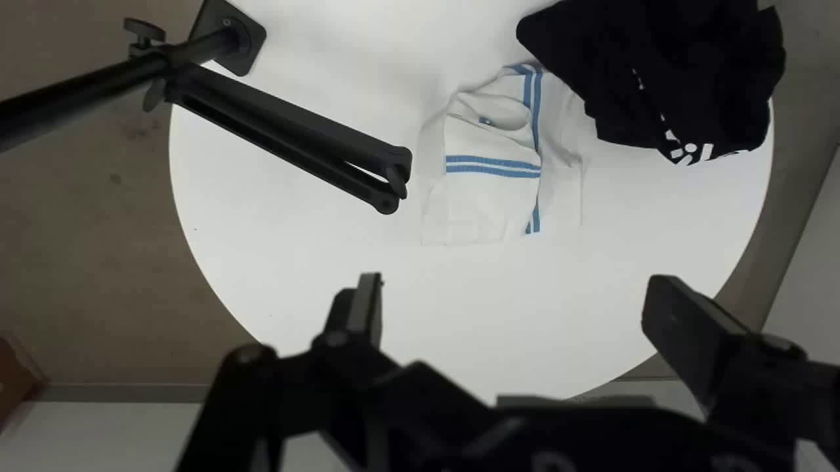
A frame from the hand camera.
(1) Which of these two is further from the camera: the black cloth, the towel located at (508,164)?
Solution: towel
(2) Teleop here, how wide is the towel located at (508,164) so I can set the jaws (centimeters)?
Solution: 18.5
